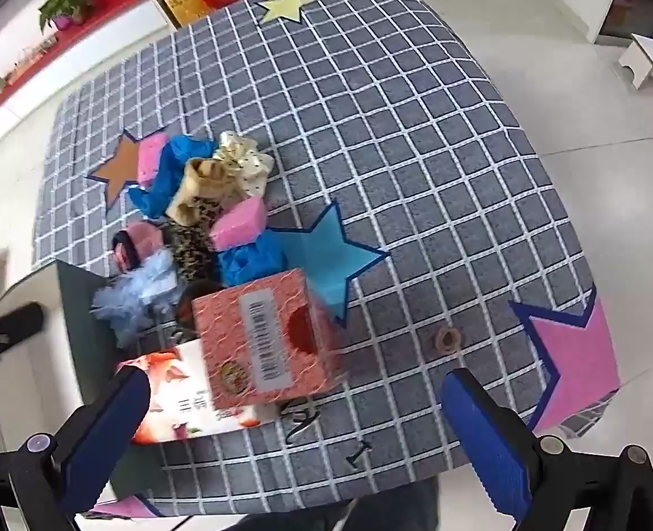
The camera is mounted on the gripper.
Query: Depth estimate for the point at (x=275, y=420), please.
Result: 11.6 in
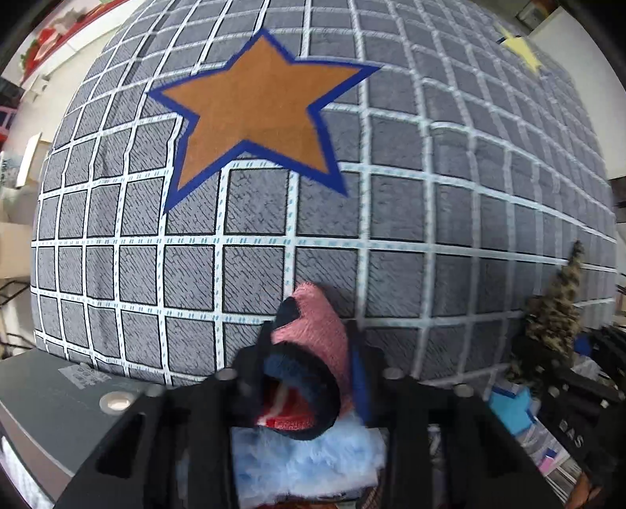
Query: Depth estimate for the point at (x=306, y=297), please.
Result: 4.0 in
